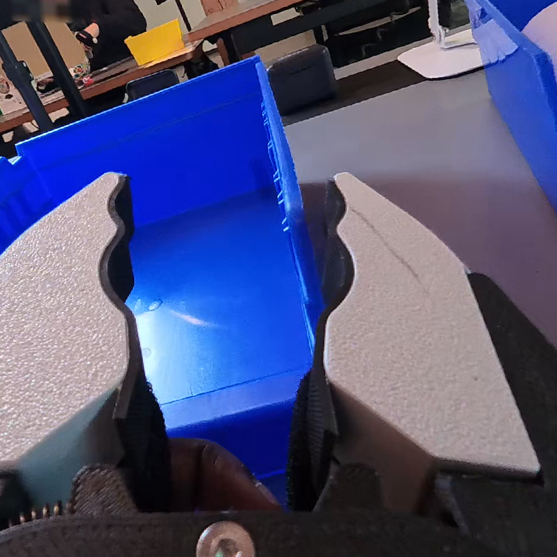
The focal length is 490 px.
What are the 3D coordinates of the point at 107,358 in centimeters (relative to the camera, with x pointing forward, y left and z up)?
(7.5, 2.6, -1.2)

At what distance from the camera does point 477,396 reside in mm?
75

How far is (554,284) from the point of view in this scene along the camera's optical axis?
22.7 cm

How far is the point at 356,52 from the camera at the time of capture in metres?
1.755

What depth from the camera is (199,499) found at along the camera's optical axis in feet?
0.442

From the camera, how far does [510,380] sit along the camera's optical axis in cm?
7.7

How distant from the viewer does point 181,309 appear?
11.60 inches

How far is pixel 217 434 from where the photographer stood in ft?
0.491

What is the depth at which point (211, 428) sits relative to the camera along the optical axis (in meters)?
0.148

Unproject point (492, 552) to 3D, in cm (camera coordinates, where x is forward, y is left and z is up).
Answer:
(5.6, -2.1, -2.7)

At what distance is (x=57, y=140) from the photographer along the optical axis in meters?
0.378

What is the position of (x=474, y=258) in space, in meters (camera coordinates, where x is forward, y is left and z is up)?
(0.255, -0.095, 0.012)
